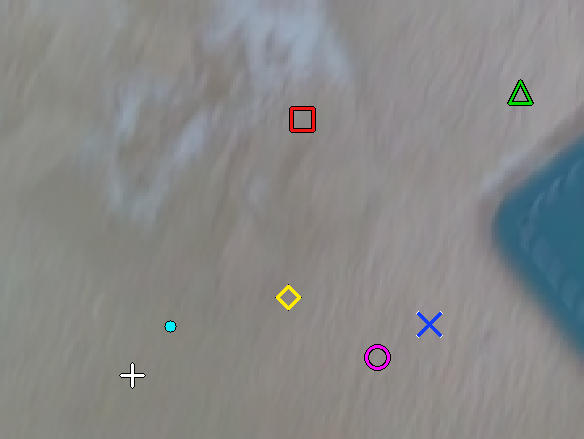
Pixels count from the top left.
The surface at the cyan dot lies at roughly 12.8 centimetres from the camera.
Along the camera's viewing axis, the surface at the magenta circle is 11.6 centimetres out.
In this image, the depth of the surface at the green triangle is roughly 11.3 centimetres.
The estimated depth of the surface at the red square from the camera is 12.5 centimetres.
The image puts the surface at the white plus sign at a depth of 13.0 centimetres.
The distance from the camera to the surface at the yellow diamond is 12.2 centimetres.
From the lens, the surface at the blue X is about 11.4 centimetres away.
